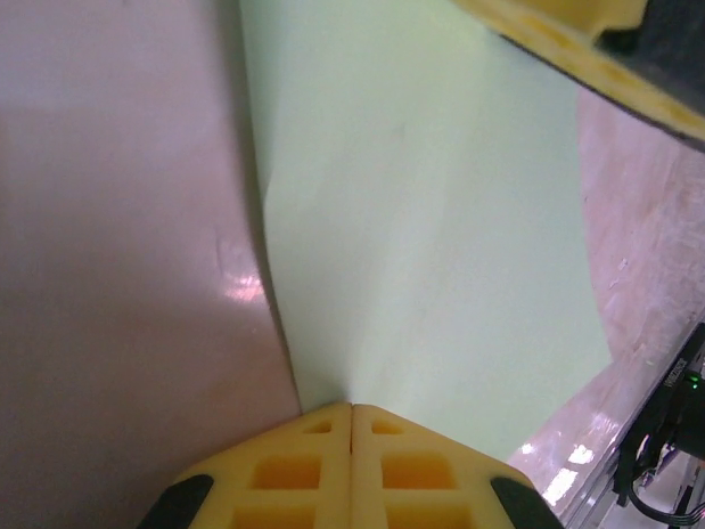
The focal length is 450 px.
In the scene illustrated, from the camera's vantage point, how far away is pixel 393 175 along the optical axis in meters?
0.081

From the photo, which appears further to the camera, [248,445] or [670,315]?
[670,315]

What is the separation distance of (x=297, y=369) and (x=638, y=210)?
0.182 meters

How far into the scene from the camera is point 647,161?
0.187 m

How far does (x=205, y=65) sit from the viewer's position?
57 millimetres

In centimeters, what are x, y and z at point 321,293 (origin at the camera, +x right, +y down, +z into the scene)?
(-0.5, 0.5, 7.8)

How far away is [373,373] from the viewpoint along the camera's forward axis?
0.095 metres

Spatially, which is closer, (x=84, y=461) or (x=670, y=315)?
(x=84, y=461)

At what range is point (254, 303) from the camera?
0.234 ft

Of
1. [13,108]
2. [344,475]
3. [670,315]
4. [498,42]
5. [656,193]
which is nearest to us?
[13,108]

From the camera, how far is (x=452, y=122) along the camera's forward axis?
3.45 inches

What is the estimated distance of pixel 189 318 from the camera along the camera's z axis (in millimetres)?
64

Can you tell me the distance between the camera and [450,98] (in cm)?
8.5

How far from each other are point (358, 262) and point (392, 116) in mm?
26

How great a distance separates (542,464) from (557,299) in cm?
8.8

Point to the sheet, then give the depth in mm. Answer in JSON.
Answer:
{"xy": [423, 217], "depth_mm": 90}

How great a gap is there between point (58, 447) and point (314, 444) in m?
0.037

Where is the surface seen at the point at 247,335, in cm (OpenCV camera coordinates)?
(-1.7, 1.1, 7.2)
